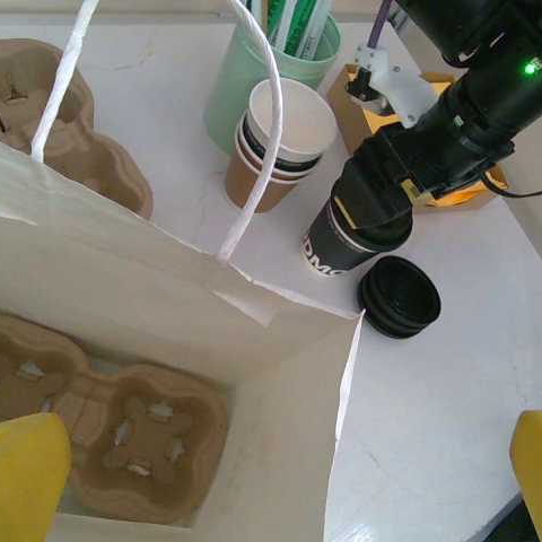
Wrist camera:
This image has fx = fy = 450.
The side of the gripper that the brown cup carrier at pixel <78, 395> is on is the left.
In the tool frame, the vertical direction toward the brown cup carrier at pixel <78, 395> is down.
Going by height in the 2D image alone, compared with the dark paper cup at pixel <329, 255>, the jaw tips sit lower.
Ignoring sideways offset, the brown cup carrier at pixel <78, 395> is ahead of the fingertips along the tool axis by 7 inches.
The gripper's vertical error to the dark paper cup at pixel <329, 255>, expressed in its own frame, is 5 inches down.
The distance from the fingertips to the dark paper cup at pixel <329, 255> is 15 inches.
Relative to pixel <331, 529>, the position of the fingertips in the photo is higher.
